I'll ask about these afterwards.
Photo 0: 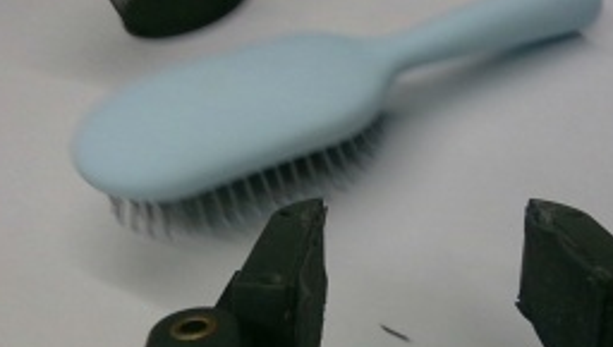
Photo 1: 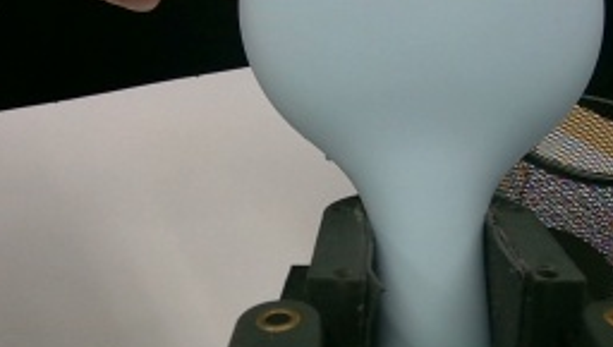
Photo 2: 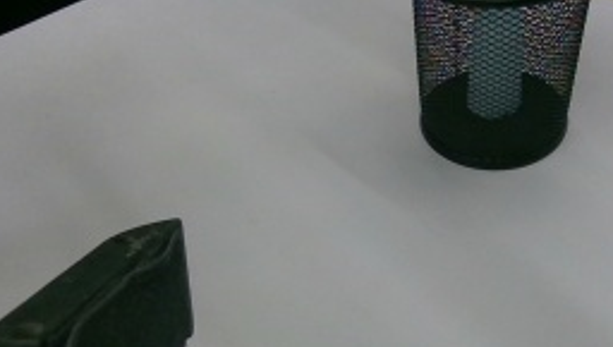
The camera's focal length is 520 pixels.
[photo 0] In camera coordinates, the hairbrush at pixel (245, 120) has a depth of 179 mm.
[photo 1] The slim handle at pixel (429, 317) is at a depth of 85 mm.
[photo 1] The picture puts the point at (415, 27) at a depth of 83 mm.
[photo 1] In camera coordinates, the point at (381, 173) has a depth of 91 mm.
